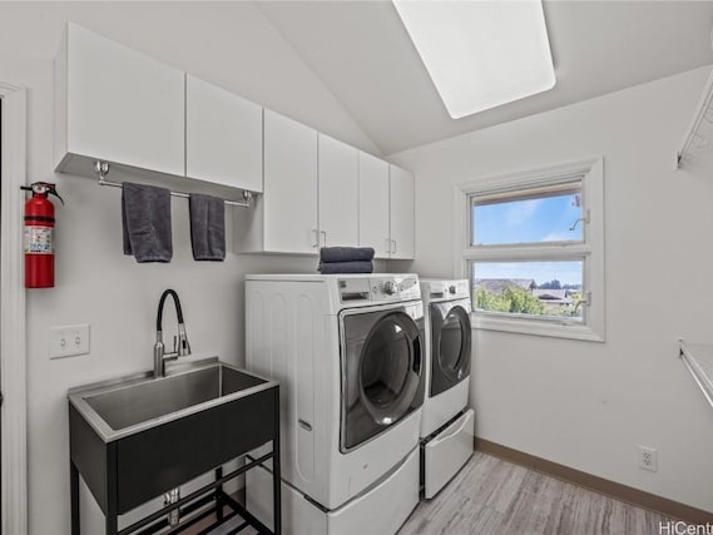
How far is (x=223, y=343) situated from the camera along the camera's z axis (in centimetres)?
200

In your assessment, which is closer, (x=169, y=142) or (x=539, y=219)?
(x=169, y=142)

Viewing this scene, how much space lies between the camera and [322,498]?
1.50 metres

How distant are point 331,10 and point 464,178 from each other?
4.73ft

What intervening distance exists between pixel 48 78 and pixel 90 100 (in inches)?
15.3

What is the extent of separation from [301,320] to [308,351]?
0.48 feet

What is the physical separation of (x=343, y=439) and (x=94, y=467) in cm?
90

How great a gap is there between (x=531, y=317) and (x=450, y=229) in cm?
89

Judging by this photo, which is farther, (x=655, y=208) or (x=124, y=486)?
(x=655, y=208)

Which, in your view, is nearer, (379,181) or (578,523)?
(578,523)

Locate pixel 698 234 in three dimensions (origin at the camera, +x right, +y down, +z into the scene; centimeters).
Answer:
(180, -17, 179)

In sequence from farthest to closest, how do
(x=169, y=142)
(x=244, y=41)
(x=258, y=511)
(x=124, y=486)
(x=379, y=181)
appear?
(x=379, y=181) > (x=244, y=41) > (x=258, y=511) > (x=169, y=142) > (x=124, y=486)

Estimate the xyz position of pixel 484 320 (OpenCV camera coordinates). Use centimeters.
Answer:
(96, 39, 256)

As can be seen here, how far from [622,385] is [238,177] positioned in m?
2.47

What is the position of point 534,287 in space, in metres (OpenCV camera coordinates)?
(1.28, 0.14, 2.45)

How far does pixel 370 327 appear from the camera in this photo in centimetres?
160

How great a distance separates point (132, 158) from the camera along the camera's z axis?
1.36 metres

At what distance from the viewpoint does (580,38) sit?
6.08ft

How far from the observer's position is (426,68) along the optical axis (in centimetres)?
225

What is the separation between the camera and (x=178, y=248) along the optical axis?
6.00ft

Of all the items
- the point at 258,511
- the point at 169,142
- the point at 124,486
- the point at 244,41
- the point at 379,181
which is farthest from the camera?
the point at 379,181

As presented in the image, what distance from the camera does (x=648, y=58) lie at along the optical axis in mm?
1829

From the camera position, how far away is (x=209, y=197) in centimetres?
165
